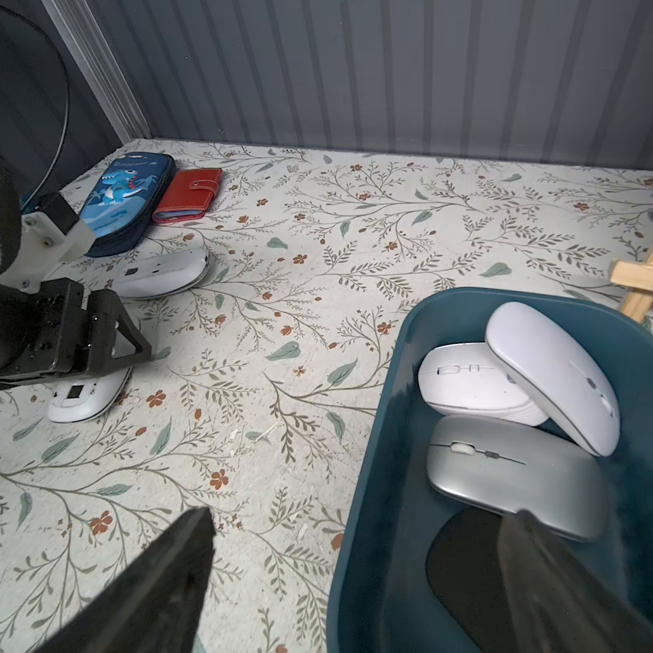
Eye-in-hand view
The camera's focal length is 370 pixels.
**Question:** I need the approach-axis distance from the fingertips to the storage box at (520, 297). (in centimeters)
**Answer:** The storage box at (520, 297) is 18.5cm ahead.

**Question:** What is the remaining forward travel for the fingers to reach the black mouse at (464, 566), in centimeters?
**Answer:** About 7.1cm, forward only.

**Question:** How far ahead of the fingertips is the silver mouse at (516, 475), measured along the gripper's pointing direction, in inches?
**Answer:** That'd be 4.0in.

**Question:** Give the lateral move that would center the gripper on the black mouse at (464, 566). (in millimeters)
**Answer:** 61mm right.

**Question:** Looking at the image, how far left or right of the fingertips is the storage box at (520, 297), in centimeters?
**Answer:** Close to 11.6cm right.

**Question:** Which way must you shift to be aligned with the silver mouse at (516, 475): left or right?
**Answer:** I'd say right.

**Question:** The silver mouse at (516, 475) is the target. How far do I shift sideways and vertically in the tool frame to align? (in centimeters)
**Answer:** It's 9.6cm right and 9.4cm down.

